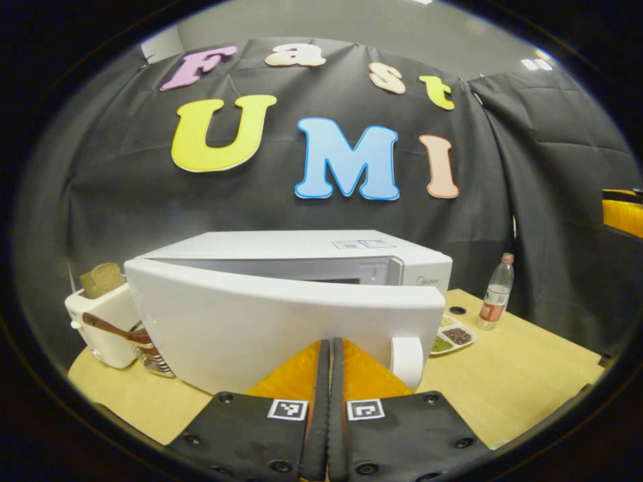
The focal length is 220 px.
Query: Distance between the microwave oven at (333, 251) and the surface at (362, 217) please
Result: 0.432 m
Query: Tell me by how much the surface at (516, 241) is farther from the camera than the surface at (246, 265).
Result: 0.509 m
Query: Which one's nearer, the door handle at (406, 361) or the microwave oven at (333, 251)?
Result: The door handle
